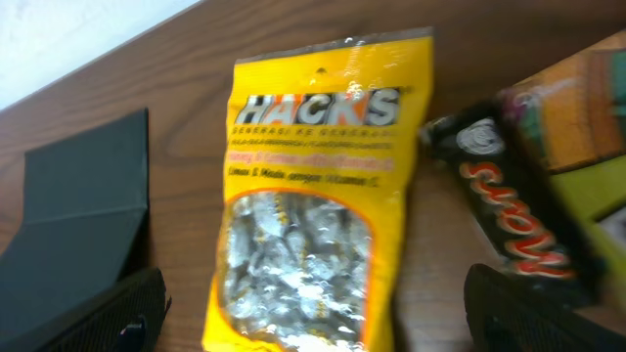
At what distance from the camera does the spot at 499,153 appear? about 4.6 in
distance camera the spot at 109,85 about 11.0 in
From this vantage point, how far off is the spot at 473,303? about 3.5 in
Can you tell how far the spot at 421,20 is from the camera? about 6.1 in
What's the length of the vector from the spot at 413,232 to the spot at 588,176? about 2.7 in
Measure the spot at 473,303 to the spot at 499,153, straight line. about 2.2 in
What distance separates the spot at 588,176 from the camera? about 3.9 in
